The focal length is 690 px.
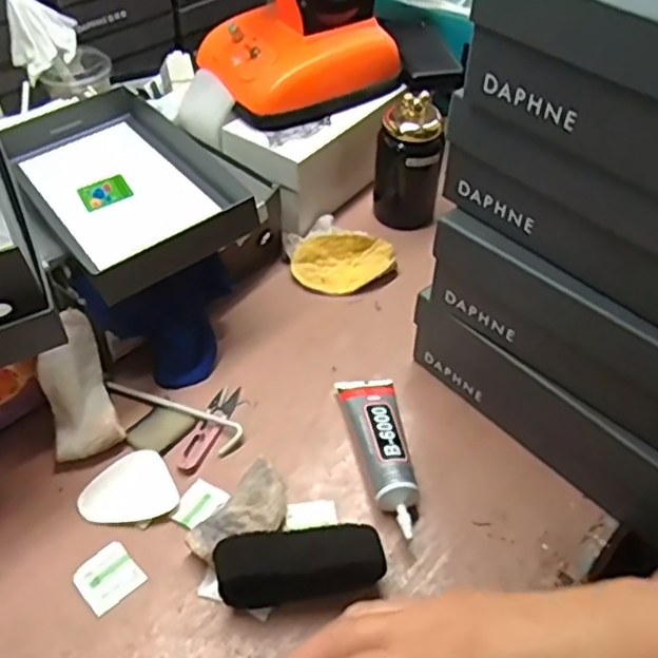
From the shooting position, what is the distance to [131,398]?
66.8 cm

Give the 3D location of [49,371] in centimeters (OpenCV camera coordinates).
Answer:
(-24.7, 3.8, 61.0)

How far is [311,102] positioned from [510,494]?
479 mm

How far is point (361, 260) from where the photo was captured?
792mm

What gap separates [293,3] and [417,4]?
24.5cm

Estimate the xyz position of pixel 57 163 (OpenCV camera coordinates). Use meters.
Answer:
(-0.301, -0.183, 0.768)

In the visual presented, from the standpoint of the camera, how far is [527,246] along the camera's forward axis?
0.536 meters

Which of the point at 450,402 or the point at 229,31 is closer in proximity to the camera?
the point at 450,402

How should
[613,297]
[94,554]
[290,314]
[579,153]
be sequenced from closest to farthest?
[579,153] < [613,297] < [94,554] < [290,314]

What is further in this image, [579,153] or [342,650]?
[579,153]

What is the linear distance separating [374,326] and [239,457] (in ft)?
0.697

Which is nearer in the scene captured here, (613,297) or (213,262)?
(613,297)

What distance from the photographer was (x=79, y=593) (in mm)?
550

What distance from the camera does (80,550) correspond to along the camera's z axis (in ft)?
1.884

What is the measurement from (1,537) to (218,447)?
196mm

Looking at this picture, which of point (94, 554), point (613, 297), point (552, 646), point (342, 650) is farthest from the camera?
point (94, 554)

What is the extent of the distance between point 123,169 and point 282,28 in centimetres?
24.8

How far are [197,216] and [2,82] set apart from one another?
0.380 meters

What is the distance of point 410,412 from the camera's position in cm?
67.9

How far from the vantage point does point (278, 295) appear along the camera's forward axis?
30.36 inches

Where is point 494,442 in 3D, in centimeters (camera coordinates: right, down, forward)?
(15.8, 10.8, 66.2)

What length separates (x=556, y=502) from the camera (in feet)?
1.984

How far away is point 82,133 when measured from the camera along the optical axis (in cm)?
79.9
